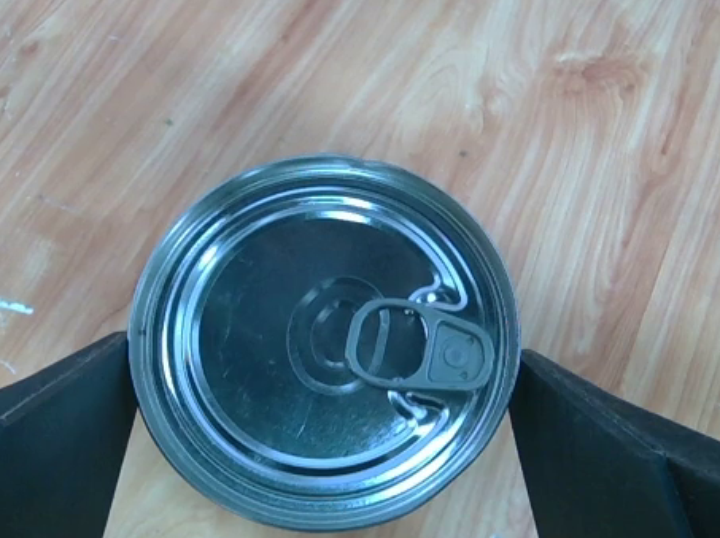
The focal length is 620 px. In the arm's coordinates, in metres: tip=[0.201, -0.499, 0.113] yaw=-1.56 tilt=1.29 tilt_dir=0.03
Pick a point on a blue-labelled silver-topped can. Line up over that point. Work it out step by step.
Blue-labelled silver-topped can: at (326, 321)
Going straight down, the gripper lands at: (324, 355)
Offset right in the picture ≈ 0.001 m
Offset up in the picture ≈ 0.001 m
Picture right, in the arm's axes = (cos(yaw), sin(yaw)) = (cos(-1.56), sin(-1.56)) = (0.011, -1.000)
Picture up, in the arm's axes = (-sin(yaw), cos(yaw)) = (1.000, 0.011)
Move = offset right × picture right + offset up × picture up = 0.001 × (0.011, -1.000) + 0.001 × (1.000, 0.011) = (0.001, -0.001) m
Target = tip + move = (0.201, -0.499) + (0.001, -0.001) = (0.202, -0.500) m
Distance to move = √(0.001² + (-0.001)²) = 0.001 m
Lined up before moving (within 0.02 m)? 0.001 < 0.02, so yes
